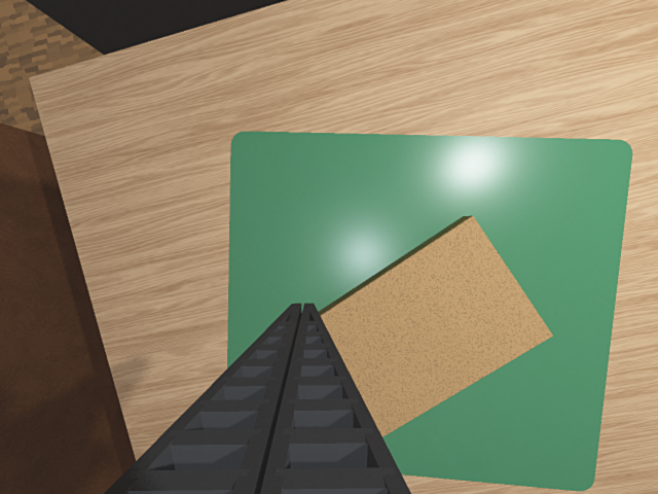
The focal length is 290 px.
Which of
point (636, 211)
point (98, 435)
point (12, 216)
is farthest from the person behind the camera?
point (98, 435)

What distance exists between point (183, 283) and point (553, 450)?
1.557 feet

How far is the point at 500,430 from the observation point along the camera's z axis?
34.2 cm

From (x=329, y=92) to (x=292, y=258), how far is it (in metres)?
0.19

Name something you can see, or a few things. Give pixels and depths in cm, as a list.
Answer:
- box (432,324): 31.0 cm

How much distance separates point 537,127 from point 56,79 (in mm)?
550

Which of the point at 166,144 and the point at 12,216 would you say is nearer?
the point at 166,144

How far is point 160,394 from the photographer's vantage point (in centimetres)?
36.7

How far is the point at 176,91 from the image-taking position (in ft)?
1.11

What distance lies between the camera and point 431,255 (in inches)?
11.99

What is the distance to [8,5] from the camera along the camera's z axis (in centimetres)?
112.8

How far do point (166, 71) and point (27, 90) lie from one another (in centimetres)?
134.4

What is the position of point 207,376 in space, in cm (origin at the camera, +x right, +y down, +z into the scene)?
(-15.0, 15.8, 36.1)

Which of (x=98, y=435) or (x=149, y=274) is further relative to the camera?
(x=98, y=435)

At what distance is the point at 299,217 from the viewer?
339 millimetres

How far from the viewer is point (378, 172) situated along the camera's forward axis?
329mm

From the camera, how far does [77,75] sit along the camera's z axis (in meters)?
0.34

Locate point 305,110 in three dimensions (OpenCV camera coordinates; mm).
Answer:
(-26, -153, 330)
